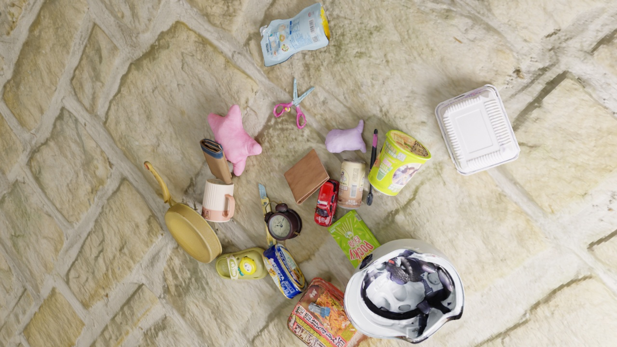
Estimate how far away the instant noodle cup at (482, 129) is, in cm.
94.3
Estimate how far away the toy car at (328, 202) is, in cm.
111.5
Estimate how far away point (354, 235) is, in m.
1.095
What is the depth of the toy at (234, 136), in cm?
121.3
